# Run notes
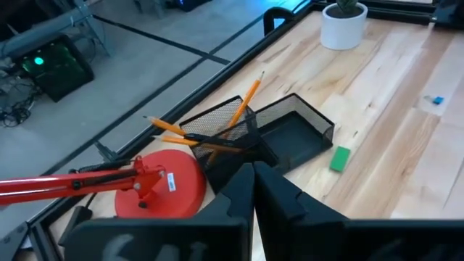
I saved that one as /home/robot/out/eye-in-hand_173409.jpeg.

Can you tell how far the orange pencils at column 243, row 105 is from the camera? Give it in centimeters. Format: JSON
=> {"value_cm": 36.6}
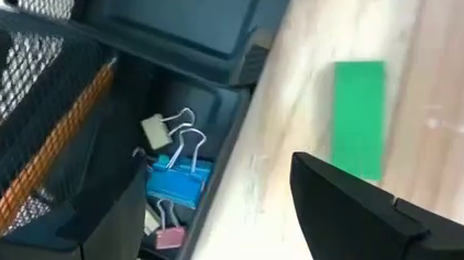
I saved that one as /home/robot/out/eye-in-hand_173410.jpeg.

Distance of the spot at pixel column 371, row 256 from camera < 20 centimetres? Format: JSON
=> {"value": true}
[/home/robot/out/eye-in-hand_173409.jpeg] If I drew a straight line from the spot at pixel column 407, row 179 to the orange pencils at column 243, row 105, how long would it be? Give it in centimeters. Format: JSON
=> {"value_cm": 25.7}
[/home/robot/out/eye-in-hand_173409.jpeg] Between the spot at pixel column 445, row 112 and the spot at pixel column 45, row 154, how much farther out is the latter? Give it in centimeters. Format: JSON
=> {"value_cm": 144.0}
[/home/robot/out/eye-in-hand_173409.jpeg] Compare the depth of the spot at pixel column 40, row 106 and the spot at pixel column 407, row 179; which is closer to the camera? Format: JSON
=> {"value": "spot at pixel column 407, row 179"}
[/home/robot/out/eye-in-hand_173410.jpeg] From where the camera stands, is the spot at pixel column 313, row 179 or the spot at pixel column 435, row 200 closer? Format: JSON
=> {"value": "spot at pixel column 313, row 179"}
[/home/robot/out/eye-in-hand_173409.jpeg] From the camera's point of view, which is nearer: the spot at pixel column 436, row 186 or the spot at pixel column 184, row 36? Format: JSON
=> {"value": "spot at pixel column 436, row 186"}
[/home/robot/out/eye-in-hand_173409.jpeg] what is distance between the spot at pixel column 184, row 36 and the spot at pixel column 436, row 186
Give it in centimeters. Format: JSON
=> {"value_cm": 279.5}
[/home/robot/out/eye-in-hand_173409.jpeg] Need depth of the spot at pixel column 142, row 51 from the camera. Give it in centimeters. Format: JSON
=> {"value_cm": 266.9}
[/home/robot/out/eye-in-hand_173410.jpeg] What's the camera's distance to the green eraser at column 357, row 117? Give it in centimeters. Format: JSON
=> {"value_cm": 15.3}
